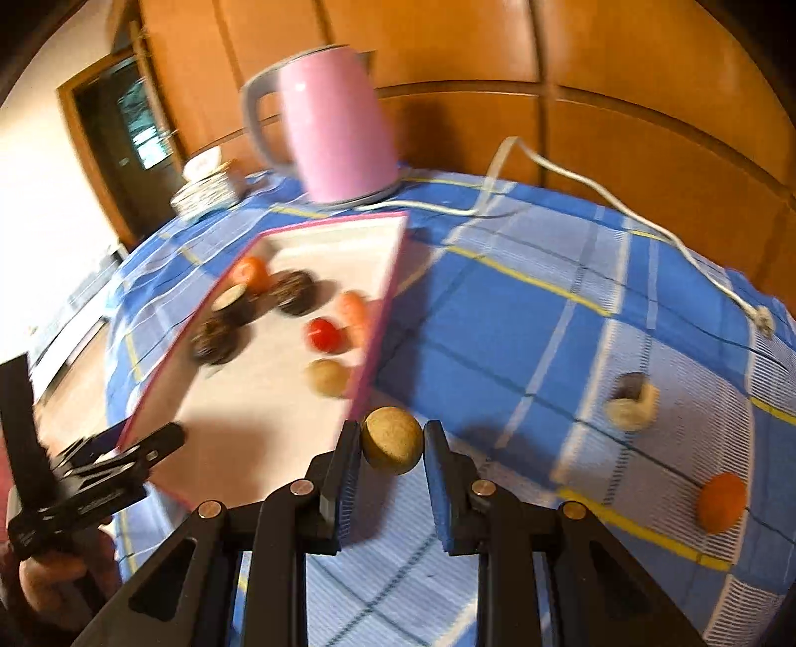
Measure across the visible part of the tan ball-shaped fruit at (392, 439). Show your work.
Real size ≈ 2.6 cm
Endpoints: (392, 406), (392, 474)
Apparent size = 474 − 406 = 68 px
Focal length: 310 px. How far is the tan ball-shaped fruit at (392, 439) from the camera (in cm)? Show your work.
Distance = focal length × real size / apparent size = 310 × 2.6 / 68 = 11.9 cm
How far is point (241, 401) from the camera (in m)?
0.207
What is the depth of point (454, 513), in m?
0.069
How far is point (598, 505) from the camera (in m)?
0.125
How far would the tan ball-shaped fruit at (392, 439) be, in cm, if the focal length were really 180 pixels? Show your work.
Distance = focal length × real size / apparent size = 180 × 2.6 / 68 = 6.9 cm
